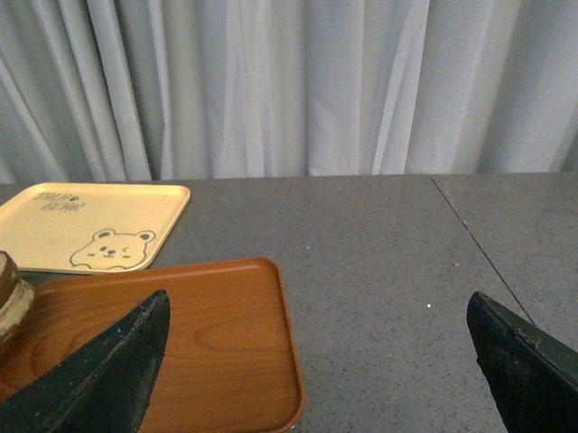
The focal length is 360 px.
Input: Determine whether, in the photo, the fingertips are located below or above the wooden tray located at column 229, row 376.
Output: above
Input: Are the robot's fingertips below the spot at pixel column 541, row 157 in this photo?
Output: yes
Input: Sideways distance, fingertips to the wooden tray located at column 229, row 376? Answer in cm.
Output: left by 6.5 cm
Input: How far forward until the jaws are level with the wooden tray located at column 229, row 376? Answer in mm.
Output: 144 mm
